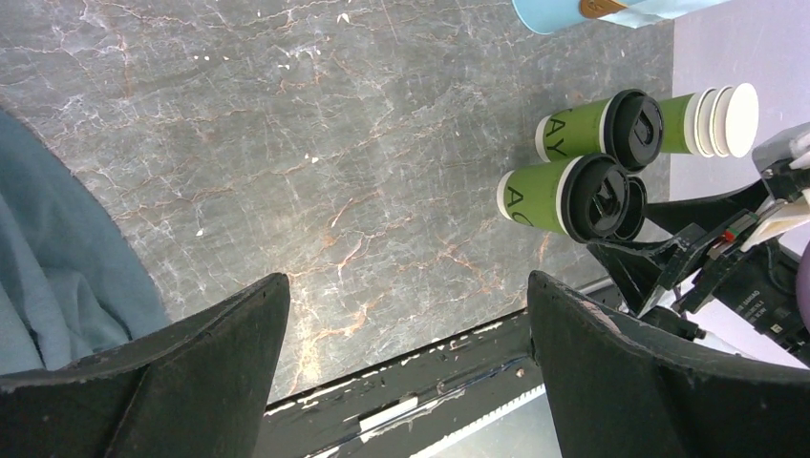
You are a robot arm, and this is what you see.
Say the cup at [564, 196] is blown leftward. Does it drift toward the edge or the middle of the image? Format: JSON

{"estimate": "the middle"}

Say the cup at [564, 196] is blown leftward. Does it drift toward the edge or the middle of the image? Format: JSON

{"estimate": "the middle"}

